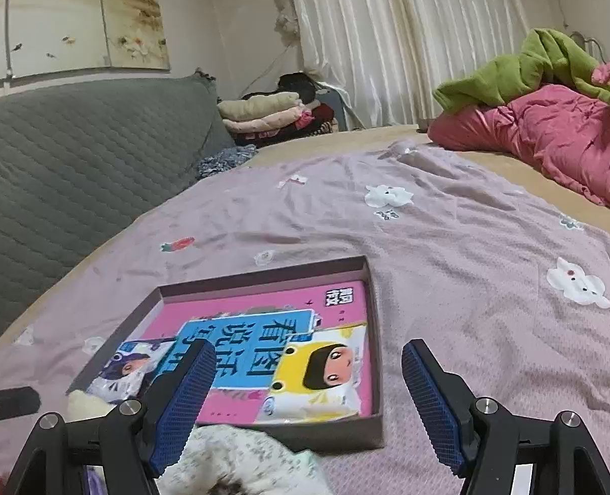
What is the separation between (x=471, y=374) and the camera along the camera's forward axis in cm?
20.8

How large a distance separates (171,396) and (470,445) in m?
0.082

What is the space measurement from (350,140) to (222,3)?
2.287m

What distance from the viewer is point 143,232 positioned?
726mm

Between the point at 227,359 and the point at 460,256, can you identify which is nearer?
the point at 227,359

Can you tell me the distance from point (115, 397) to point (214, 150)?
1585mm

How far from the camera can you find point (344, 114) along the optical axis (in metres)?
2.602

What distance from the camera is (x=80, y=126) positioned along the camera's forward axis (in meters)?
0.764

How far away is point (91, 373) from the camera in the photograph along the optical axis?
0.268 meters

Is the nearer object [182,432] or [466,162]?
[182,432]

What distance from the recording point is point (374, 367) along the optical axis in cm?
21.3

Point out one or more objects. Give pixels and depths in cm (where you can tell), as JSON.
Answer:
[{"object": "red quilt", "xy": [593, 148]}, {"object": "shallow brown box", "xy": [375, 334]}, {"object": "grey padded headboard", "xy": [15, 197]}, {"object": "yellow tissue pack", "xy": [317, 379], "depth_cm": 22.2}, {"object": "purple tissue pack", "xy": [125, 372], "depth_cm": 25.5}, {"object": "lilac bedsheet", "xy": [492, 268], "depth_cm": 31.5}]

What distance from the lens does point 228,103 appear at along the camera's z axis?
6.006ft

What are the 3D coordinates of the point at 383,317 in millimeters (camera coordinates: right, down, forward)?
(78, 69, 295)

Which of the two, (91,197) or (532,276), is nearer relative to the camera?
(532,276)

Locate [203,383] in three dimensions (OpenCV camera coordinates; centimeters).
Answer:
(-3.6, 4.7, 9.8)

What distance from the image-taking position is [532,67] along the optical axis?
25.34 inches

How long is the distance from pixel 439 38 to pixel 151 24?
7.593 feet
